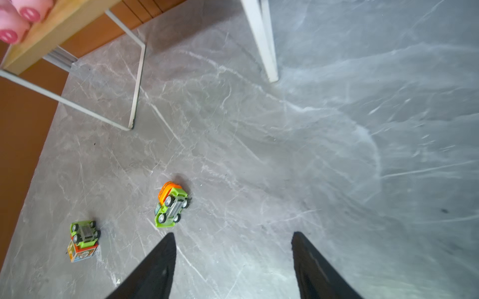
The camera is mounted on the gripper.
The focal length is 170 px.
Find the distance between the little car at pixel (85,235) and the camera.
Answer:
~27.3 centimeters
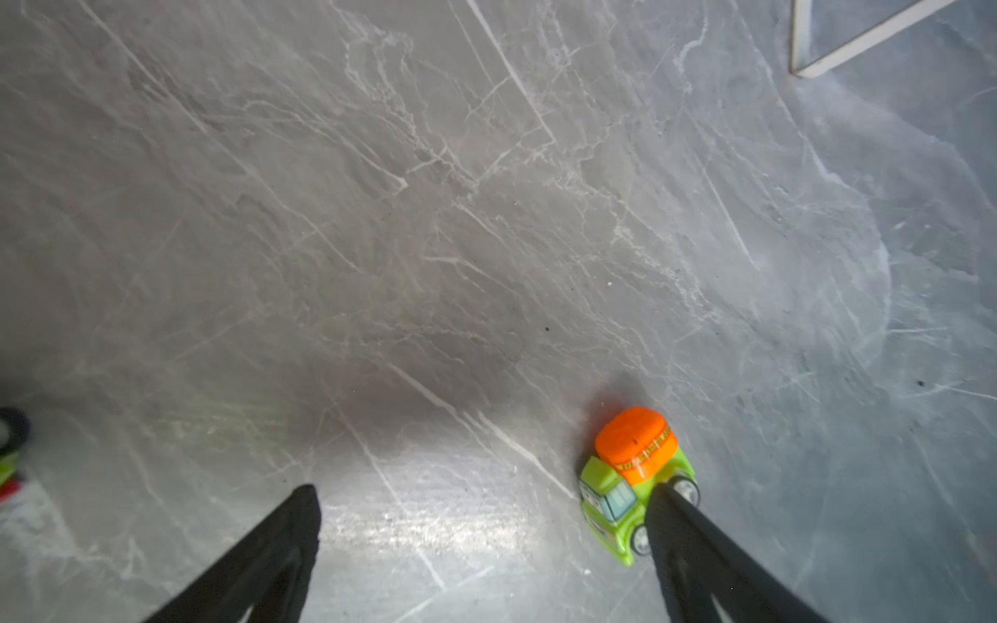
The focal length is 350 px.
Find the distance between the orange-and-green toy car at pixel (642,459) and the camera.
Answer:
~13.8 centimeters
